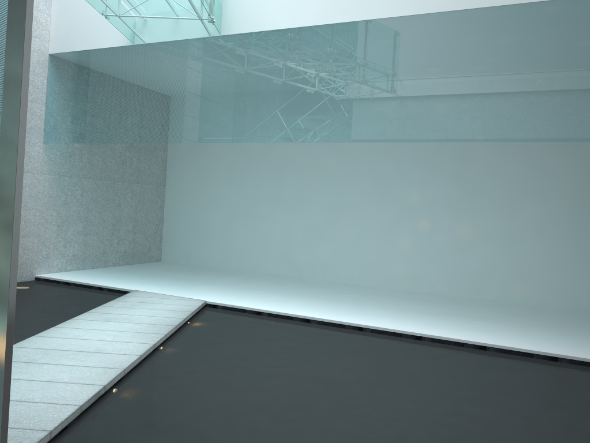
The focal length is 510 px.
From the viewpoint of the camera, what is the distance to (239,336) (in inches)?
157

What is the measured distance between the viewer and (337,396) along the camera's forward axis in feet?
9.26

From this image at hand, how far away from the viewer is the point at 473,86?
13.4 ft

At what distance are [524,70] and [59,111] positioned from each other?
500 centimetres

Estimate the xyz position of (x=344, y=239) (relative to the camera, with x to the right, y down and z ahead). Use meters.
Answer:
(0.67, 0.48, 6.91)

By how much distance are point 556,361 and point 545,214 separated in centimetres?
256

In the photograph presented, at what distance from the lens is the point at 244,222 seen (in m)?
7.56

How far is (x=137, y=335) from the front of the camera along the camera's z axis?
11.9 ft

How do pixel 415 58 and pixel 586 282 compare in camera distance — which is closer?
pixel 415 58

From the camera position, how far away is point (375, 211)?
6.74m

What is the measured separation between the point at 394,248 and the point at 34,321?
423 cm

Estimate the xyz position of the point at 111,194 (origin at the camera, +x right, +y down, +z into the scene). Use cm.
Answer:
(-257, -13, 714)

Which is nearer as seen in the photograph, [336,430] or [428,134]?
[336,430]

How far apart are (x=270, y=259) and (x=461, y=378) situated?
14.3 feet

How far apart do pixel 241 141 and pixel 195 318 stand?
1724mm

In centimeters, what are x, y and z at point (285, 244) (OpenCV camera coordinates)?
(-14, 58, 727)

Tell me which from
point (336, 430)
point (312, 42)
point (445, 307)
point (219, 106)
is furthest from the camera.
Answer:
point (445, 307)

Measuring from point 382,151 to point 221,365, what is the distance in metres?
4.20

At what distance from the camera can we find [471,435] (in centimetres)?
241

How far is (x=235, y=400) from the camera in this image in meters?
2.69

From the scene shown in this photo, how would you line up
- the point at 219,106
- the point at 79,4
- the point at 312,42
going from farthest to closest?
the point at 79,4
the point at 219,106
the point at 312,42

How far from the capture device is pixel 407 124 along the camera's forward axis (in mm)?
4299

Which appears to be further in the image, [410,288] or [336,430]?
[410,288]
